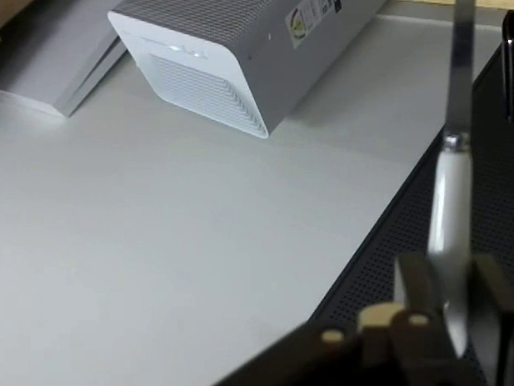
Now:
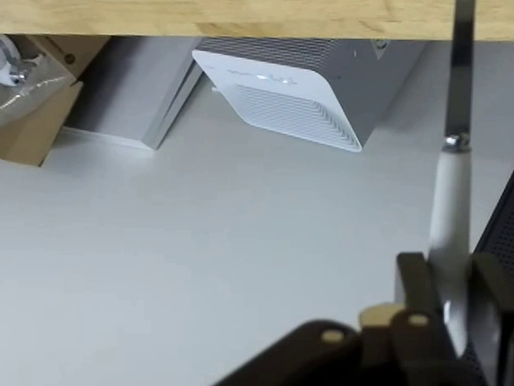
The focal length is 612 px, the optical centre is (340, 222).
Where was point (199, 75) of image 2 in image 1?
[122, 45]
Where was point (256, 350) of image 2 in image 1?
[131, 325]
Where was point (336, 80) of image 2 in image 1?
[246, 60]
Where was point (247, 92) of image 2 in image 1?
[159, 64]
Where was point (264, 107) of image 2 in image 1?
[177, 82]
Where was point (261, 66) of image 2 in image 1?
[175, 36]
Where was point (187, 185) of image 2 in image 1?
[93, 155]
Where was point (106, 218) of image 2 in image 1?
[2, 180]
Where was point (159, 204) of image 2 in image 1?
[60, 171]
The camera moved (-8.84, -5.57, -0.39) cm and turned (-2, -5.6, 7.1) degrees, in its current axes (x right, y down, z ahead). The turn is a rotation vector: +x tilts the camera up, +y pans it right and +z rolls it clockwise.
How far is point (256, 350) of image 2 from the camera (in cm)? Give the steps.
Match in image 1: (131, 325)
Lens distortion: small
Without the rotation = (131, 325) rotated by (2, 5.6, -7.1) degrees = (209, 321)
Parallax in x = 209 − 256 = -47 px
Pixels from centre = 209 − 340 = -131 px
Depth = (focal length × move right − pixels from centre × move ahead) ÷ parallax = (612 × (-8.84) − (-131) × (-0.39)) ÷ (-47) = (-5410.08 − 51.09) ÷ (-47) = -5461.17 ÷ (-47) = 116.2 cm
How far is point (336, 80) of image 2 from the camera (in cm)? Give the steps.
Match in image 1: (246, 60)
Lens distortion: small
Without the rotation = (246, 60) rotated by (2, 5.6, -7.1) degrees = (285, 48)
Parallax in x = 285 − 336 = -51 px
Pixels from centre = 285 − 340 = -55 px
Depth = (focal length × move right − pixels from centre × move ahead) ÷ parallax = (612 × (-8.84) − (-55) × (-0.39)) ÷ (-51) = (-5410.08 − 21.45) ÷ (-51) = -5431.53 ÷ (-51) = 106.5 cm
